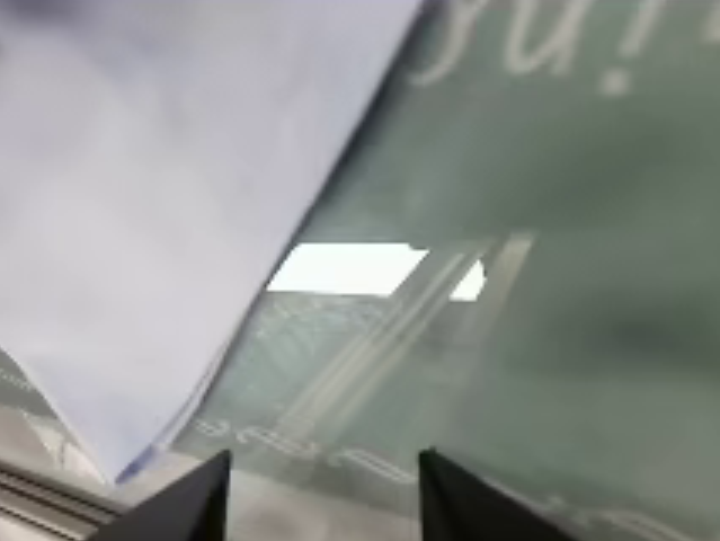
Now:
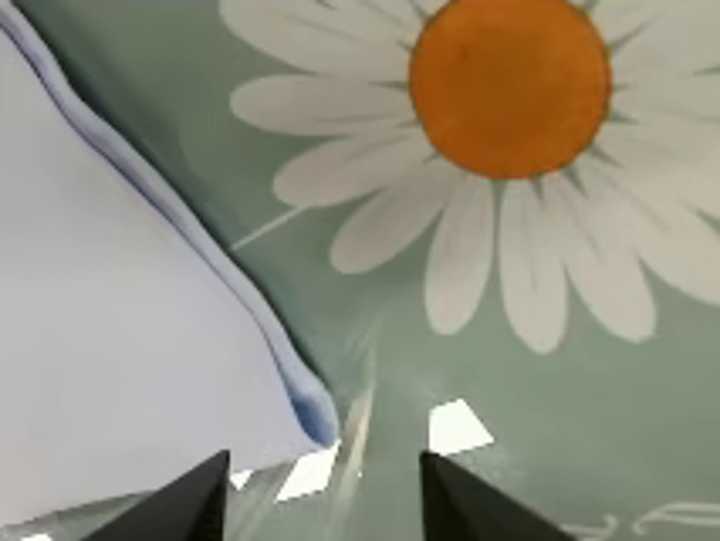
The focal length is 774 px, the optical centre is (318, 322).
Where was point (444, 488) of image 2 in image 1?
on the gripper
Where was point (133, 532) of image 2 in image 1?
on the gripper
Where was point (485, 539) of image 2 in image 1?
on the gripper
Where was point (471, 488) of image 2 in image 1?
on the gripper
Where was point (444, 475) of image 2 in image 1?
on the gripper
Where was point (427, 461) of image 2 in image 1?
on the gripper
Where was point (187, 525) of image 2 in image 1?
on the gripper
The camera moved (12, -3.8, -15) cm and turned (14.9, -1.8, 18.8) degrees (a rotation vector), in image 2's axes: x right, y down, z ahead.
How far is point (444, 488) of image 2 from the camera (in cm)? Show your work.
Match in image 1: it moves with the camera, so can't triangulate
Estimated depth ≈ 17.2 cm
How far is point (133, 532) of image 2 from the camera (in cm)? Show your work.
Match in image 1: it moves with the camera, so can't triangulate
Estimated depth ≈ 14.1 cm
